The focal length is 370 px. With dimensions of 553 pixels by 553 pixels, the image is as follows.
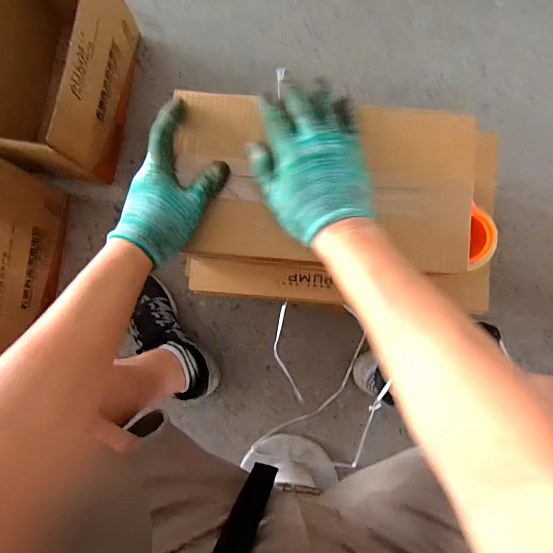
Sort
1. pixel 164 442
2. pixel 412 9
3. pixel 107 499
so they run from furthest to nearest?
pixel 412 9
pixel 164 442
pixel 107 499

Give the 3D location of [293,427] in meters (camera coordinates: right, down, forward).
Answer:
(0.033, 0.308, 0.755)

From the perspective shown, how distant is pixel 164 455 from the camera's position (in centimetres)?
41.0

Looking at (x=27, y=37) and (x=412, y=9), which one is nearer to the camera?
(x=27, y=37)

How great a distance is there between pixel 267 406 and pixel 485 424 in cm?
55.0

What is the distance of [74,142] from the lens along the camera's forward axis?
1.977 feet

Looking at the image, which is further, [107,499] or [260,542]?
[260,542]

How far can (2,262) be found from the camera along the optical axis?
576mm

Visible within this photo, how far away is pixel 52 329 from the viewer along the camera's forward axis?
27.6 cm

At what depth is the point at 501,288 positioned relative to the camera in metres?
0.80

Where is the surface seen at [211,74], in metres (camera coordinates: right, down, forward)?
(-0.144, -0.438, 0.785)

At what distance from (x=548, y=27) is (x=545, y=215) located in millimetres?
402

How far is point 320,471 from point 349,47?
87.6cm

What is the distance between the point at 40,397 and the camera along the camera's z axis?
0.27 meters

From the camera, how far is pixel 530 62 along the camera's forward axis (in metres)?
0.79

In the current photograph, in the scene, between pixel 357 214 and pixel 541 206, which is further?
pixel 541 206

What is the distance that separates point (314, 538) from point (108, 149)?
2.343 ft

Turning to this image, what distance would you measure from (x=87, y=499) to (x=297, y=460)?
0.51 meters

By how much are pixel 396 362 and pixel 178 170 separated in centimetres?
29.3

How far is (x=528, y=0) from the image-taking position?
31.78 inches

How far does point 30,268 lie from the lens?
25.47 inches

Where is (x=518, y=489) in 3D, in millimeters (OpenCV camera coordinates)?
(152, 135, 240)

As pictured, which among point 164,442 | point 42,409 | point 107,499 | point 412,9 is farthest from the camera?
point 412,9
